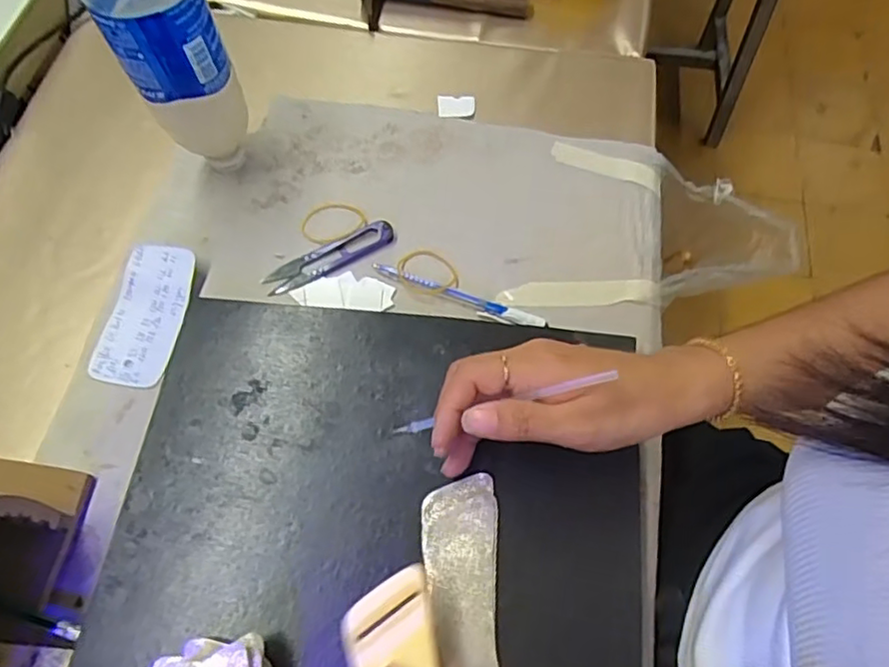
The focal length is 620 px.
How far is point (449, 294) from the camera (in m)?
0.45
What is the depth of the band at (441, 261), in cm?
46.1
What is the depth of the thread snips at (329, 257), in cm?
46.2
